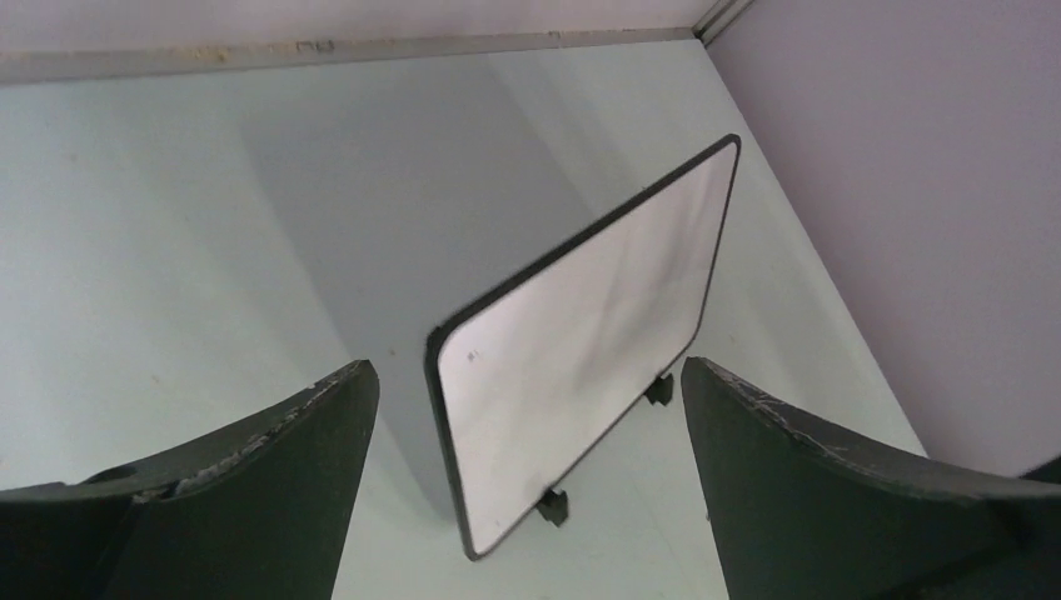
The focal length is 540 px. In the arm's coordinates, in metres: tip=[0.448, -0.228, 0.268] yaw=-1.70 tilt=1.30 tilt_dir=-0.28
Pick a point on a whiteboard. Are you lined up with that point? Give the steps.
Whiteboard: pixel (582, 339)
Going straight down, the gripper lands at: (355, 460)
Gap right in the image: about 0.106 m
Gap up in the image: about 0.065 m
Image right, in the arm's axes = (cos(yaw), sin(yaw)) = (cos(-1.70), sin(-1.70)) = (-0.129, -0.992)
Image up, in the arm's axes = (-sin(yaw), cos(yaw)) = (0.992, -0.129)
Move = gap right * image right + gap up * image up = 0.106 * (-0.129, -0.992) + 0.065 * (0.992, -0.129) = (0.051, -0.114) m
Target = tip + move = (0.448, -0.228) + (0.051, -0.114) = (0.499, -0.342) m
Length of the move = sqrt(0.051^2 + (-0.114)^2) = 0.125 m
Lined up (within 0.02 m)? 0.125 >= 0.02, so no
